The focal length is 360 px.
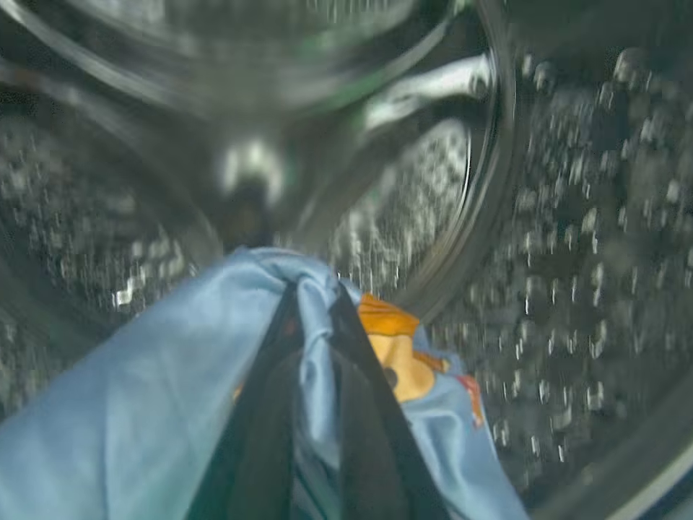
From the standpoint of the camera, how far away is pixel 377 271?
38.8 centimetres

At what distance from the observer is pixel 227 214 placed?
1.169ft

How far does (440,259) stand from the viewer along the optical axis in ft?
1.246

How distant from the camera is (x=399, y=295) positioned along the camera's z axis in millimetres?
399

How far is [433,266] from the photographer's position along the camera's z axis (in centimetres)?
38.5

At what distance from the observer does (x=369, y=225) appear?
376 millimetres
